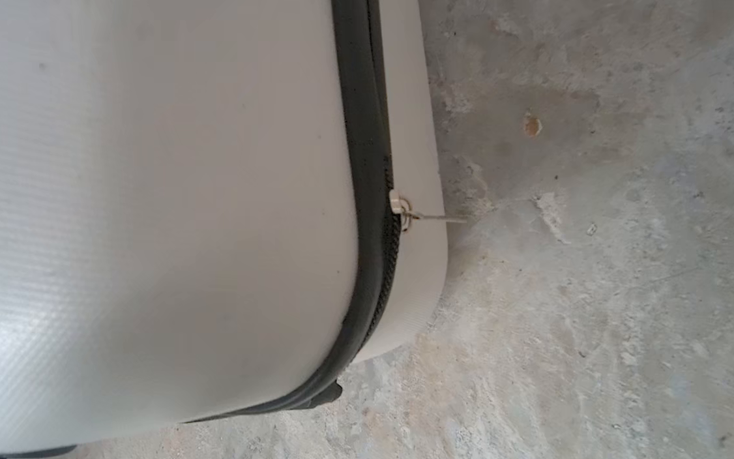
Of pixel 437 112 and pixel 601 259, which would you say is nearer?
pixel 601 259

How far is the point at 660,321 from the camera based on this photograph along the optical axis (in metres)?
0.184

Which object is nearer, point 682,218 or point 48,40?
point 48,40

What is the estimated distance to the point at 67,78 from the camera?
6.6cm

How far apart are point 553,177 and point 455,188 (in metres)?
0.047

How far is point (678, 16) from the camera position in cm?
19.6

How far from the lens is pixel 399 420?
240 mm

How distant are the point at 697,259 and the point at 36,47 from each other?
21.7 cm

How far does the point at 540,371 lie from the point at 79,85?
0.669 ft

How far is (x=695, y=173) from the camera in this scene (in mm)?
185

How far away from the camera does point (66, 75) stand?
0.066m

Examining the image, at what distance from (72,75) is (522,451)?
0.716 feet

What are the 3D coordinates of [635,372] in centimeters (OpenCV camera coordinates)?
(11.1, 5.6, 18.6)

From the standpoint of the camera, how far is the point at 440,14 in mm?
255

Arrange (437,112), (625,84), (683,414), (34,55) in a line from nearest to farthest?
1. (34,55)
2. (683,414)
3. (625,84)
4. (437,112)

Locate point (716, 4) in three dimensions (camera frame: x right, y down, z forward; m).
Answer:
(0.138, -0.083, 0.189)

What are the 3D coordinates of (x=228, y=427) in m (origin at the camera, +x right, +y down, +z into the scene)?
(-0.103, 0.137, 0.310)

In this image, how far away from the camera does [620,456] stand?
0.185 m

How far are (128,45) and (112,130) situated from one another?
0.53 inches

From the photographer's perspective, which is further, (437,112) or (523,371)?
(437,112)

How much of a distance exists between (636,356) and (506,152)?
103mm

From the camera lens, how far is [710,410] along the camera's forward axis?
0.173 metres

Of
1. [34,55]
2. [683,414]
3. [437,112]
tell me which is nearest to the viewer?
[34,55]
